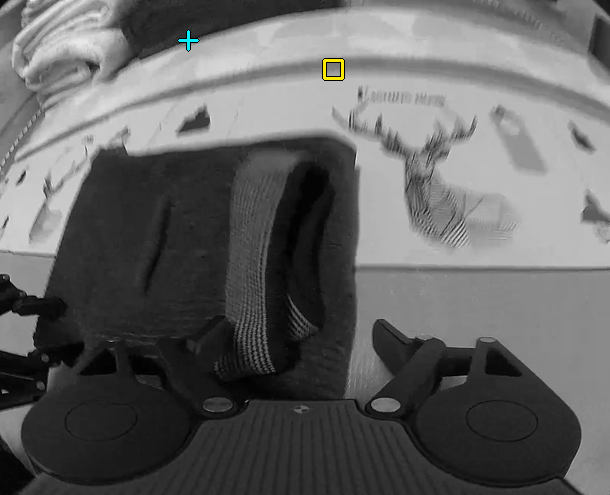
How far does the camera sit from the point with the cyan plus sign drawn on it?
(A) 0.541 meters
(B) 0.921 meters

(A)

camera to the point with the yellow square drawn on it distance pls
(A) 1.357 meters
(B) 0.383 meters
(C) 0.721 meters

(B)

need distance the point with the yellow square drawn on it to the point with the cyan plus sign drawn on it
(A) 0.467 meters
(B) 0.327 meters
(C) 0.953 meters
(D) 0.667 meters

(A)

